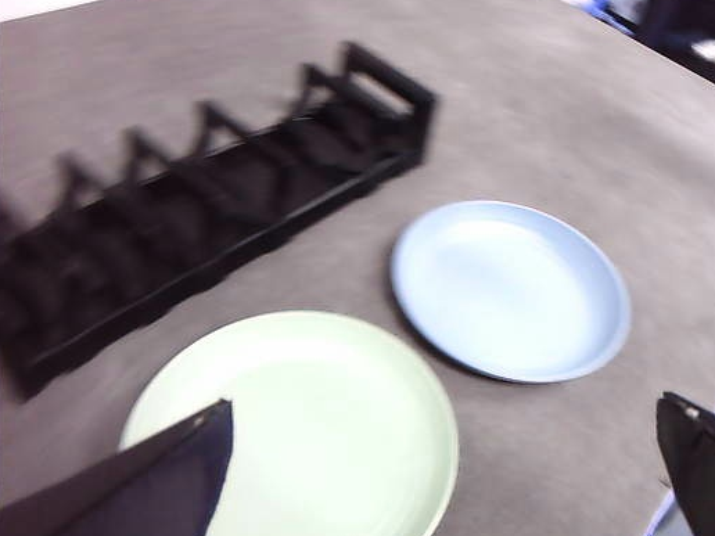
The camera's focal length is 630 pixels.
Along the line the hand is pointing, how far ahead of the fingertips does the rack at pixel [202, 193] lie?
13.0 in

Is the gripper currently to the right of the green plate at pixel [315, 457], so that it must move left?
yes

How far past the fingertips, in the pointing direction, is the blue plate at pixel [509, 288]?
15.8 in

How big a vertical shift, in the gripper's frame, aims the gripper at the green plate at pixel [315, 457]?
6.8 in down

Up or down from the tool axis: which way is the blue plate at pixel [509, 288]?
down

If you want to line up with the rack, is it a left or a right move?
left

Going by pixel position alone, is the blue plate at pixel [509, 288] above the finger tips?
yes

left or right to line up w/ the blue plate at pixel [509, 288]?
right

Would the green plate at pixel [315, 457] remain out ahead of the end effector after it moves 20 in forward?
no

